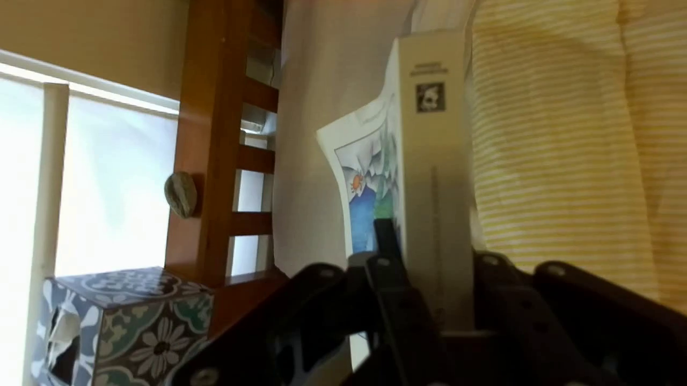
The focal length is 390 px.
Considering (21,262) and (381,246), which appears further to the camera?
(21,262)

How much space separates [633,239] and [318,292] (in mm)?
320

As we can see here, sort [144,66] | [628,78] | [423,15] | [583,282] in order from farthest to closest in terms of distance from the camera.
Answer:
[144,66]
[423,15]
[628,78]
[583,282]

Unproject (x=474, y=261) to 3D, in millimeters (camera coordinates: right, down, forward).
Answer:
(42, 21, 127)

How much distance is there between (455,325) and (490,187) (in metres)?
0.291

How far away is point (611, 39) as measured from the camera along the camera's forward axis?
1.021 feet

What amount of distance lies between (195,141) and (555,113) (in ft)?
1.398

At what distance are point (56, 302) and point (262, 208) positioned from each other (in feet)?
0.890

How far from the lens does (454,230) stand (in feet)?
0.398

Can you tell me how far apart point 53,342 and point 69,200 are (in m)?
0.160

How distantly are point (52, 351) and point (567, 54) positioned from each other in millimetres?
590

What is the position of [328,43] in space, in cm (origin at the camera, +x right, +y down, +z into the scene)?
(-2.3, -19.6, 50.7)

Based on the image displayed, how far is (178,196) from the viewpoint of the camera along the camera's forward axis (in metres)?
0.509

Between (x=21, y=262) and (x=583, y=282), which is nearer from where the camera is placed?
(x=583, y=282)

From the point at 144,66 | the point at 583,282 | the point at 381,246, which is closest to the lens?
the point at 583,282

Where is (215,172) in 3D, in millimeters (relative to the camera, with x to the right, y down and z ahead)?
(-173, -31, 522)

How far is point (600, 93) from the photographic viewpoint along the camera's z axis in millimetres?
316

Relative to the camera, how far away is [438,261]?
12.2cm

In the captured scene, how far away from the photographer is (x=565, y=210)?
0.352 m

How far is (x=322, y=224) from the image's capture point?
51.6 centimetres

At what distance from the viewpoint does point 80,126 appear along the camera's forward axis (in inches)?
18.58

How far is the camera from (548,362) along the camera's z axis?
2.99 inches
